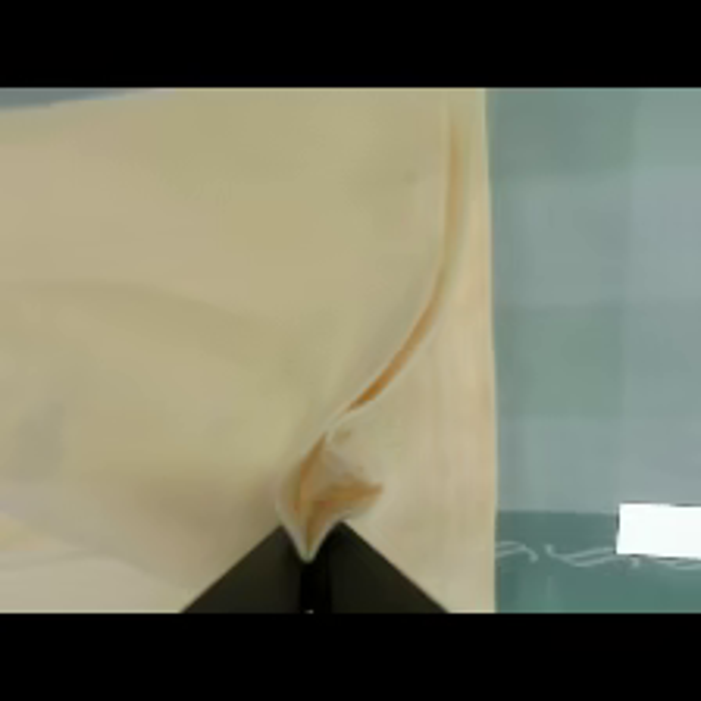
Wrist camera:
Comparing the point at (593, 236) with the point at (139, 276), the nearer to the camera is the point at (593, 236).
From the viewpoint of this photo, the point at (677, 226) is 22.1 cm away.
The z-distance from the camera to the point at (204, 245) is 25.7 cm.
The distance between the lens and the point at (546, 220) is 23.1 cm.
Measured point to point, the point at (139, 276) and the point at (204, 245) are 2.8 cm apart.
The photo places the point at (179, 395) at a depth of 27.4 cm.
The depth of the point at (696, 458) is 25.8 cm.
